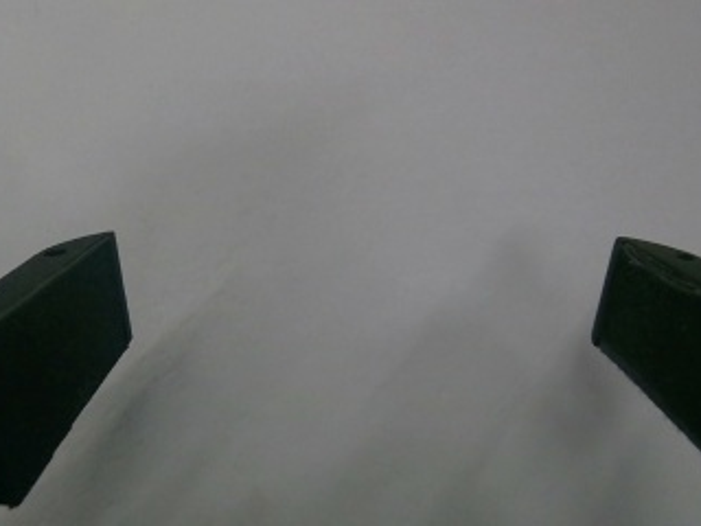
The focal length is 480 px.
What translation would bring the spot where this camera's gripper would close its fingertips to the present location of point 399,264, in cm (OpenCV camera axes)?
(1.2, 0.5, 1.7)

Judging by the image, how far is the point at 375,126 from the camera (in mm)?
144

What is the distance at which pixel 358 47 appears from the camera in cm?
15.8

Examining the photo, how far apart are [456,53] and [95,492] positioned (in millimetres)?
159

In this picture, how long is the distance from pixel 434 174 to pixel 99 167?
96 millimetres

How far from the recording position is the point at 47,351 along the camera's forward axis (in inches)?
2.31

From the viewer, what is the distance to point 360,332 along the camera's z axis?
0.116 meters

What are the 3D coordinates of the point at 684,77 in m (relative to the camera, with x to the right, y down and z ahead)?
(0.109, -0.060, 0.158)

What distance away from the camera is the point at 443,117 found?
0.482ft

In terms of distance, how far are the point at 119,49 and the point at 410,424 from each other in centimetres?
14.7

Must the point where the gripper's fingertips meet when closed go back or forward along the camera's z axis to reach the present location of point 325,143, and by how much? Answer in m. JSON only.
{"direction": "forward", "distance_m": 0.033}

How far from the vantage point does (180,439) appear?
10.3cm

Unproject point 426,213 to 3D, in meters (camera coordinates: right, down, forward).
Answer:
(0.021, -0.014, 0.132)

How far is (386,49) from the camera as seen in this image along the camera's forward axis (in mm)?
158

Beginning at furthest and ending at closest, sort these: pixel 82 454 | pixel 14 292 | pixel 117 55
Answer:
pixel 117 55, pixel 82 454, pixel 14 292

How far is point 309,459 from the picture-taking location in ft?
0.338

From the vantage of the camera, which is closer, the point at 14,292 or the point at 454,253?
the point at 14,292

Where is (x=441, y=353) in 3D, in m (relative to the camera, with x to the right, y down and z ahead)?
(0.022, 0.022, 0.115)

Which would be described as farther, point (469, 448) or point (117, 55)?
point (117, 55)

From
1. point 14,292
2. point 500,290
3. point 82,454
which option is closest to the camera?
point 14,292

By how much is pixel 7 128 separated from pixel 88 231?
0.048 metres

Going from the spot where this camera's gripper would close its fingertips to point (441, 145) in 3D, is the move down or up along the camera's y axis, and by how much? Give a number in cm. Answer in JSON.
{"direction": "up", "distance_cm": 3.0}

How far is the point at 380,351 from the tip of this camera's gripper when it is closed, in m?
0.027

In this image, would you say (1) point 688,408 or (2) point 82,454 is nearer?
(1) point 688,408

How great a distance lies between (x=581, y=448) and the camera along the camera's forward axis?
4.20 inches

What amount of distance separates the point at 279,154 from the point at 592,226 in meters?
0.090

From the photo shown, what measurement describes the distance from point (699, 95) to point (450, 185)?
0.298ft
